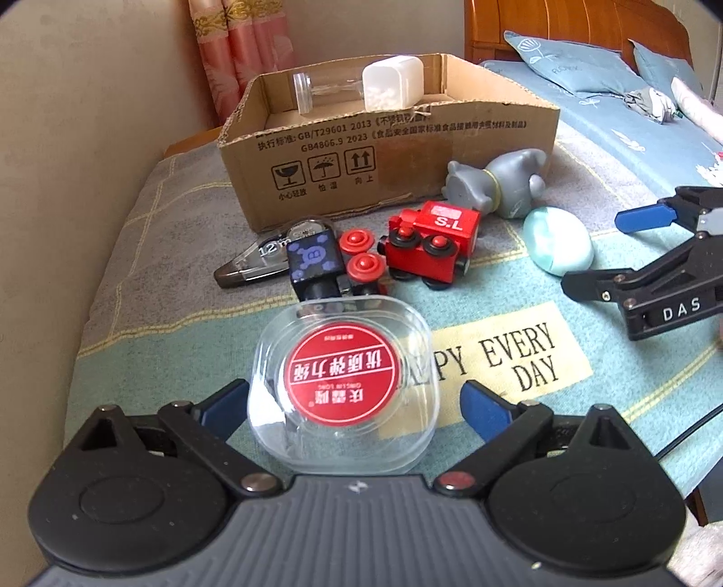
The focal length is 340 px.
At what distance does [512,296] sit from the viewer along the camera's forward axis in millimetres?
185

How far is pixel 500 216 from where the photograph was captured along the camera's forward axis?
0.723 feet

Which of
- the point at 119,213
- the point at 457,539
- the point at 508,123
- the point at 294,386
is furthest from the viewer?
the point at 119,213

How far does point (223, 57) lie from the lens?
1.694 feet

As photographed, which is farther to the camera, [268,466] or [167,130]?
[167,130]

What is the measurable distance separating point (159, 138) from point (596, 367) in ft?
1.89

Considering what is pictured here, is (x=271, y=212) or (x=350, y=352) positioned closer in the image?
(x=350, y=352)

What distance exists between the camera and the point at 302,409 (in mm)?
115

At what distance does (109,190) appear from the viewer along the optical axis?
0.901 feet

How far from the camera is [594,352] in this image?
0.15m

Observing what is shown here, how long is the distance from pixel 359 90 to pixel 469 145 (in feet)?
0.76

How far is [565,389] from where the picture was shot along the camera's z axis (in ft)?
0.48

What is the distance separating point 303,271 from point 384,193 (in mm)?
97

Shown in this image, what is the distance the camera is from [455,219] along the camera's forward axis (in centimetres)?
19.0

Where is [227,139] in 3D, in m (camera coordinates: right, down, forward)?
(-0.087, -0.109, 0.193)

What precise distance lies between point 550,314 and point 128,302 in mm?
290

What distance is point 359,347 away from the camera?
126mm

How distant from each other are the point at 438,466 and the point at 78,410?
0.23 meters

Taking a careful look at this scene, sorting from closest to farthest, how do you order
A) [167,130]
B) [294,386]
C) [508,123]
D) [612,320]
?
[294,386] < [612,320] < [508,123] < [167,130]

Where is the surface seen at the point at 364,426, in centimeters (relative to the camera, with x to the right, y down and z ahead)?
(0.2, 4.2, 11.0)

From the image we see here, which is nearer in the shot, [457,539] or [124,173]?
[457,539]

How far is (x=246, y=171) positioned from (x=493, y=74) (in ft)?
0.86

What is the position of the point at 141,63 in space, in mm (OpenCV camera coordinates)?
(-324, -356, 323)
